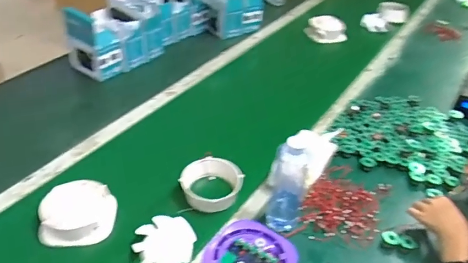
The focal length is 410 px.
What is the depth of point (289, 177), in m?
0.78
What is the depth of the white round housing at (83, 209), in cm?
82.9
